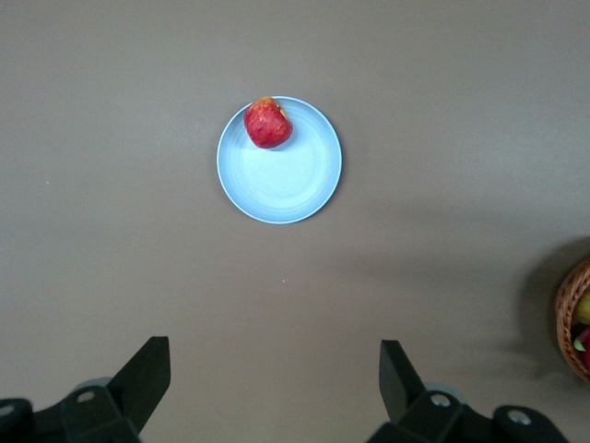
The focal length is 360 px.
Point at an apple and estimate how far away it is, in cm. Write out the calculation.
Pixel: (269, 126)
Edge pixels: (254, 102), (278, 144)
Size in the image = sqrt((278 - 254)^2 + (144 - 102)^2) = 48 px
True size: about 6.7 cm
Depth = focal length * true size / size in the image = 360 * 6.7 / 48 = 50.2 cm
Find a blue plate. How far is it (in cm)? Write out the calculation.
Pixel: (279, 185)
Edge pixels: (220, 178), (339, 143)
Size in the image = sqrt((339 - 220)^2 + (178 - 143)^2) = 124 px
True size: about 19.6 cm
Depth = focal length * true size / size in the image = 360 * 19.6 / 124 = 56.9 cm
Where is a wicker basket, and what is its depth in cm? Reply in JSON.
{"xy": [576, 283], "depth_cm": 51.6}
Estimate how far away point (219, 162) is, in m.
0.572
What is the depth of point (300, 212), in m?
0.583
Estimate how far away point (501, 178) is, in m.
0.562
